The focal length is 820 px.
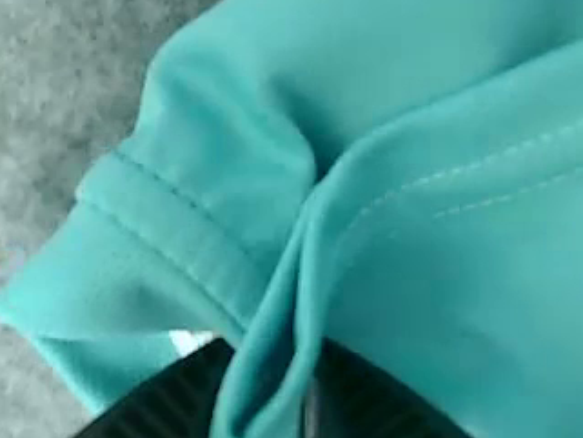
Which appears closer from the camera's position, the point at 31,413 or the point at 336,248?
the point at 336,248

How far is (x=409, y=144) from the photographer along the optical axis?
118 mm

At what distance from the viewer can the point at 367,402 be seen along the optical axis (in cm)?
11.3

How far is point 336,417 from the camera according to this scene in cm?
11.1

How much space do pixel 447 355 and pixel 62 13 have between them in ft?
0.265

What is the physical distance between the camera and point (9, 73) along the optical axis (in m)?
0.125

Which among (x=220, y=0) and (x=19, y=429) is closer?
(x=220, y=0)

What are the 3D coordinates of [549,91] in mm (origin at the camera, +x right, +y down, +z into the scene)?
(37, -18, 116)

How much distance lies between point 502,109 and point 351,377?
0.044m

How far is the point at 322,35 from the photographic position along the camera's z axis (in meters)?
0.113

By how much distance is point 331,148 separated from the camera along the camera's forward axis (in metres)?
0.119

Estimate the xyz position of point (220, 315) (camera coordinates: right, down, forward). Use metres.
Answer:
(-0.010, 0.014, 0.120)

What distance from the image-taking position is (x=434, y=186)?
123 mm

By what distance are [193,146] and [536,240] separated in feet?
0.182

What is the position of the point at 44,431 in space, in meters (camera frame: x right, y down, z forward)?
(-0.045, 0.039, 0.151)

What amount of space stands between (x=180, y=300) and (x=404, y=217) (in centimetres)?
3.6

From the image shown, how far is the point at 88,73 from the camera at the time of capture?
0.125 meters

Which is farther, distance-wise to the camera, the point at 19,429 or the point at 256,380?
the point at 19,429

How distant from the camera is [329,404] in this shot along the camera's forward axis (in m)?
0.115

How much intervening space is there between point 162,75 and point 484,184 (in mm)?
50
